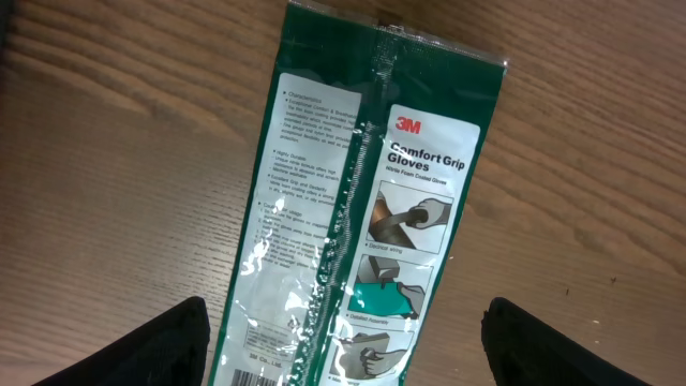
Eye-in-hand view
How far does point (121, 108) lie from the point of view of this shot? About 21.0 centimeters.
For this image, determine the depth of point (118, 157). Close to 21.5 centimeters.
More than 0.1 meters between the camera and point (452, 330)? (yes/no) yes
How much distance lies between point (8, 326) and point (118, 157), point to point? That's roughly 13.7 centimeters.
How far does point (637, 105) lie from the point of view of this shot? 24.0 centimeters or so.
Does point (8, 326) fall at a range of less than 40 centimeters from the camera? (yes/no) yes
